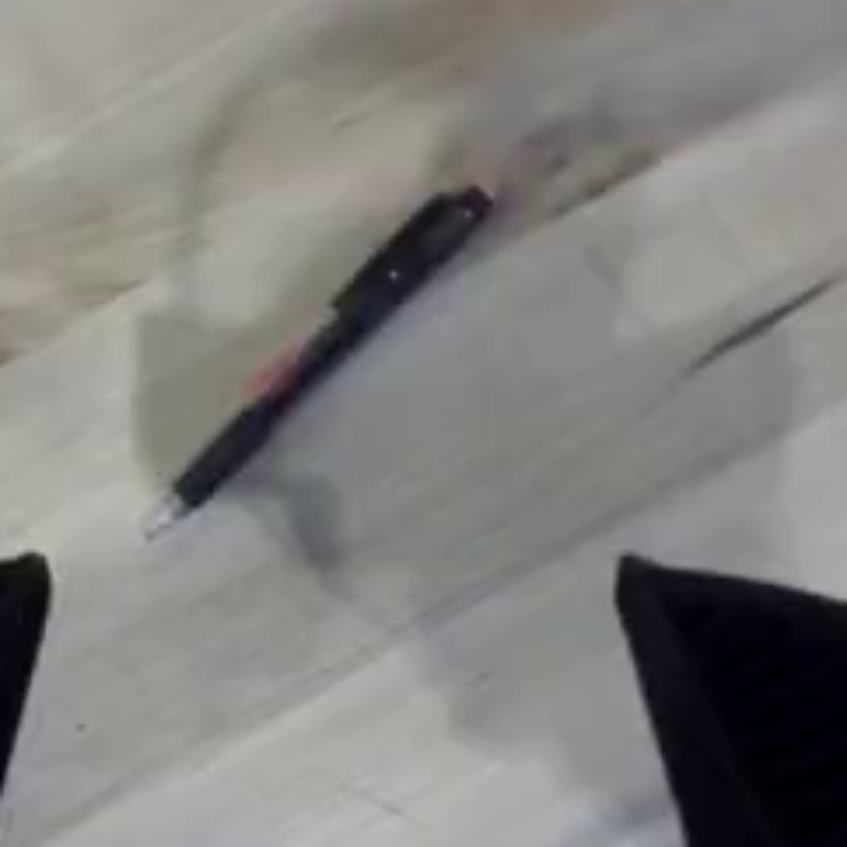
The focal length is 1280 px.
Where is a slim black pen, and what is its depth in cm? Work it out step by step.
Pixel: (442, 225)
Edges: (145, 524), (479, 190)
Size in pixels = sqrt((479 - 145)^2 + (524 - 190)^2) = 472 px
Physical size ≈ 14.3 cm
Distance = focal length * physical size / size in pixels = 1280 * 14.3 / 472 = 38.8 cm
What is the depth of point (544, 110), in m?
0.380
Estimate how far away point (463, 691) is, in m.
0.401
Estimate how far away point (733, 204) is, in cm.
38.2
